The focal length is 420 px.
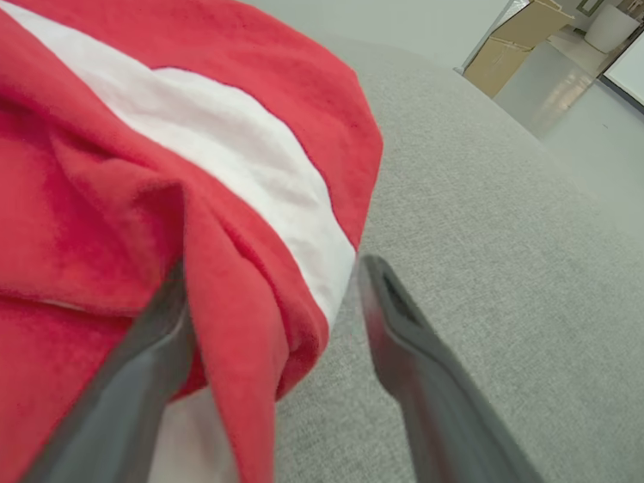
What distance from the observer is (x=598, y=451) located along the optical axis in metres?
0.220

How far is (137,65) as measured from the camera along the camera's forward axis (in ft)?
0.370

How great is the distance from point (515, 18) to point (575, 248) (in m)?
1.151

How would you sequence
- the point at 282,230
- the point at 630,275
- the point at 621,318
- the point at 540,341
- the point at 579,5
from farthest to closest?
the point at 579,5
the point at 630,275
the point at 621,318
the point at 540,341
the point at 282,230

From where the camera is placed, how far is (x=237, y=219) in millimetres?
105

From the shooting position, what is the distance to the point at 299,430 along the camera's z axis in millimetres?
140

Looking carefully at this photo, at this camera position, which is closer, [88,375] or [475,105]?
[88,375]

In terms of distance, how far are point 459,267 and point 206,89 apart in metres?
0.181

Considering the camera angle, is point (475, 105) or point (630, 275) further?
point (475, 105)

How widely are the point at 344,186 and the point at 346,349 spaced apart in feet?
0.216

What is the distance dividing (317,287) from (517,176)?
32.7 cm

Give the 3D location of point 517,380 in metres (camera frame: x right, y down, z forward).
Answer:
(0.095, 0.068, 0.216)

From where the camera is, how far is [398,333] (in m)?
0.082

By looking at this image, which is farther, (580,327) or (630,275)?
(630,275)

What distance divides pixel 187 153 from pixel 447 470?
0.295ft

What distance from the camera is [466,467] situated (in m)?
0.062

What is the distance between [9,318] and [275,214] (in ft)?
0.226

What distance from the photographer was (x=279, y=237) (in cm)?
11.2

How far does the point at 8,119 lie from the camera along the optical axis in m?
0.097

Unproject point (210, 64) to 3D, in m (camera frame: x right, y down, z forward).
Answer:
(-0.036, -0.057, 0.132)

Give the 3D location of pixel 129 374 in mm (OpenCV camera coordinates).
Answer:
(-32, 23, 67)

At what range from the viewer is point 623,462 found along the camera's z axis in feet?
0.742

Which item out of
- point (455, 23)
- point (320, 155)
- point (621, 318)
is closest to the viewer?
point (320, 155)
